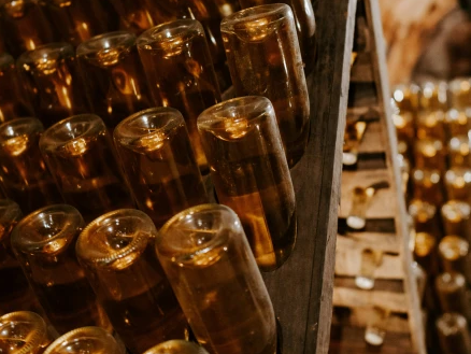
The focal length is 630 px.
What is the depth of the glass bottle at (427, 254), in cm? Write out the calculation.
Edges: (426, 231), (429, 277)
Real span ≈ 14.4 cm
Span in pixels = sqrt((429 - 426)^2 + (277 - 231)^2) = 46 px
Distance = focal length * real span / span in pixels = 630 * 14.4 / 46 = 197.2 cm
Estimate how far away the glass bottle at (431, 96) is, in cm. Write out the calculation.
Edges: (433, 80), (433, 111)
Real span ≈ 10.7 cm
Span in pixels = 111 - 80 = 31 px
Distance = focal length * real span / span in pixels = 630 * 10.7 / 31 = 217.5 cm
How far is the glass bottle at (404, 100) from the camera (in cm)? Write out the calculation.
Edges: (412, 83), (412, 114)
Real span ≈ 10.9 cm
Span in pixels = 114 - 83 = 31 px
Distance = focal length * real span / span in pixels = 630 * 10.9 / 31 = 221.5 cm
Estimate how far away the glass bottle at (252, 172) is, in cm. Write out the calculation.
Edges: (231, 98), (277, 267)
Real span ≈ 21.7 cm
Span in pixels = sqrt((277 - 231)^2 + (267 - 98)^2) = 175 px
Distance = focal length * real span / span in pixels = 630 * 21.7 / 175 = 78.1 cm
